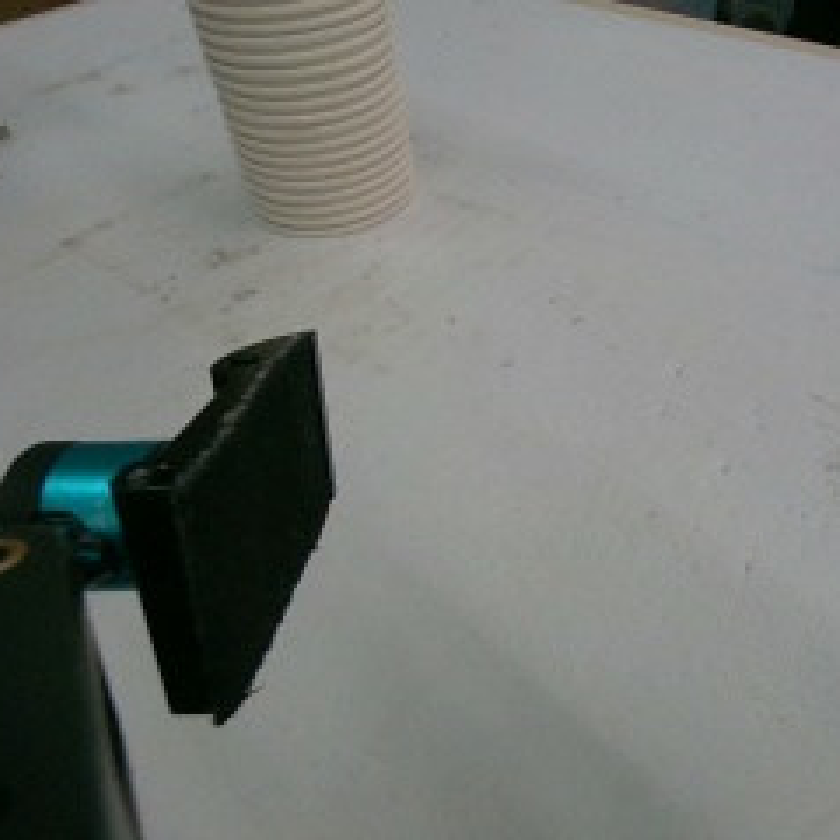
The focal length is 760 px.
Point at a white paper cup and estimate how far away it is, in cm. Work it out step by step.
Location: (302, 57)
Opposite edges: (228, 122), (401, 97)
Apparent span = √((401 - 228)² + (122 - 97)²) = 175 px
Physical span ≈ 6.8 cm
Distance from the camera = focal length × physical span / apparent span = 760 × 6.8 / 175 = 29.5 cm
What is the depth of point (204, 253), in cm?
31.0
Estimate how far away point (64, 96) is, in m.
0.435
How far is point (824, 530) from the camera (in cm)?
20.2
